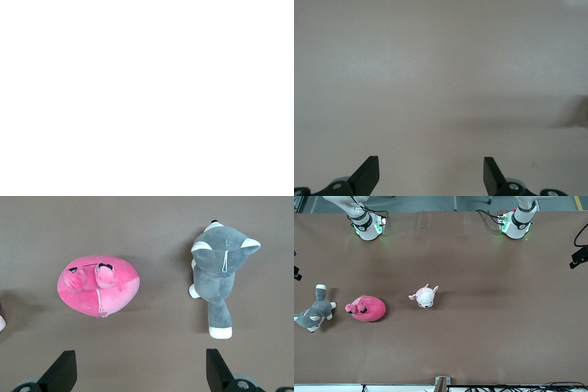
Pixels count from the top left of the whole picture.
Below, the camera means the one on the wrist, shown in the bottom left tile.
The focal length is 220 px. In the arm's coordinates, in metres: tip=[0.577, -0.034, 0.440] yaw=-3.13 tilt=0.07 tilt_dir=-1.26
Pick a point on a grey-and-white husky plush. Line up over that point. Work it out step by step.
Grey-and-white husky plush: pixel (220, 263)
Where the gripper would land: (153, 285)
Gap right in the image ≈ 0.143 m
Gap up in the image ≈ 0.061 m
Image right, in the arm's axes = (cos(yaw), sin(yaw)) = (cos(-3.13), sin(-3.13)) = (-1.000, -0.012)
Image up, in the arm's axes = (-sin(yaw), cos(yaw)) = (0.012, -1.000)
Move = gap right × image right + gap up × image up = 0.143 × (-1.000, -0.012) + 0.061 × (0.012, -1.000) = (-0.142, -0.063) m
New position = tip + move = (0.577, -0.034) + (-0.142, -0.063) = (0.435, -0.097) m
Distance to move = √((-0.142)² + (-0.063)²) = 0.155 m
Lined up before moving (within 0.02 m)? 0.155 ≥ 0.02, so no
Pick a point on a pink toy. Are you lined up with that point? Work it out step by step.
Pink toy: pixel (98, 285)
Where the gripper would land: (153, 285)
Gap right in the image ≈ -0.106 m
Gap up in the image ≈ 0.020 m
Image right, in the arm's axes = (cos(yaw), sin(yaw)) = (cos(-3.13), sin(-3.13)) = (-1.000, -0.012)
Image up, in the arm's axes = (-sin(yaw), cos(yaw)) = (0.012, -1.000)
Move = gap right × image right + gap up × image up = -0.106 × (-1.000, -0.012) + 0.020 × (0.012, -1.000) = (0.106, -0.019) m
New position = tip + move = (0.577, -0.034) + (0.106, -0.019) = (0.683, -0.053) m
Distance to move = √(0.106² + (-0.019)²) = 0.108 m
Lined up (within 0.02 m)? 0.108 ≥ 0.02, so no
